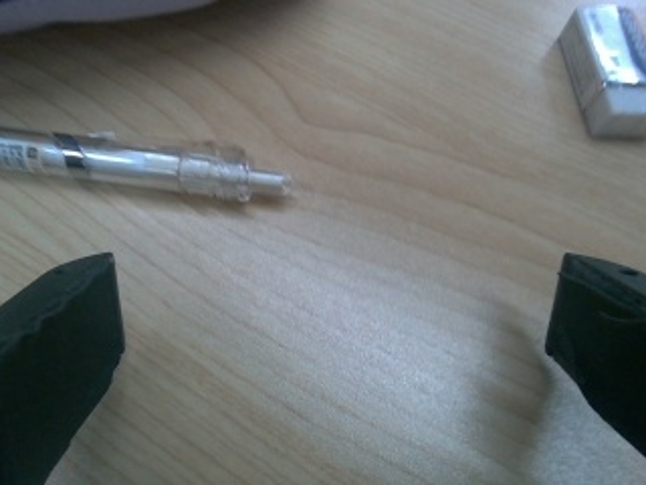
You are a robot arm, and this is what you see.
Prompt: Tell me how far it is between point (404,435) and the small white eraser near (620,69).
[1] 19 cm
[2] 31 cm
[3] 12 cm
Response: [3]

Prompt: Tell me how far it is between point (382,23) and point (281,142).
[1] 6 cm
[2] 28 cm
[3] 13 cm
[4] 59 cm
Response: [1]

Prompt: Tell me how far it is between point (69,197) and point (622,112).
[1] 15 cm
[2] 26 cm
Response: [1]

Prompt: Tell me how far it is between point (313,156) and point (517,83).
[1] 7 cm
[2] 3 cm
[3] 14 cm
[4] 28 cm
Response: [1]

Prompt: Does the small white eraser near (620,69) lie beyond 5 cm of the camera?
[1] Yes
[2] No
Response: [1]

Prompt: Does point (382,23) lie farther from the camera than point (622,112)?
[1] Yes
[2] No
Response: [1]

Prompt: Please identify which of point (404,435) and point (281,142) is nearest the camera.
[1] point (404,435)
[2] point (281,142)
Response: [1]

